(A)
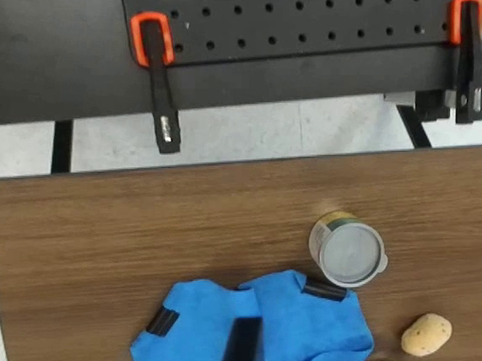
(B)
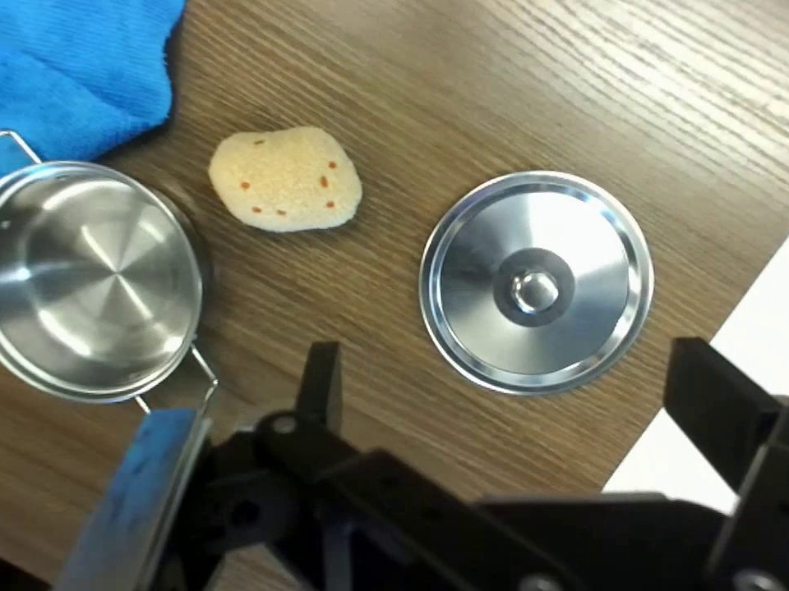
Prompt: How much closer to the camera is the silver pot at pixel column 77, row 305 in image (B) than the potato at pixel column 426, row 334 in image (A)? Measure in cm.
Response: 44.8 cm

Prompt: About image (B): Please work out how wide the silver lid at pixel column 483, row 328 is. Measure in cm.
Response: 10.2 cm

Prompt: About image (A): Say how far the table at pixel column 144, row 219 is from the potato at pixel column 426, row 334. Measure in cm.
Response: 33.6 cm

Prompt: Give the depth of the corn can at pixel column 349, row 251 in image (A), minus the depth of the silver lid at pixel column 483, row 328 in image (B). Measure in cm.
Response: 35.6 cm

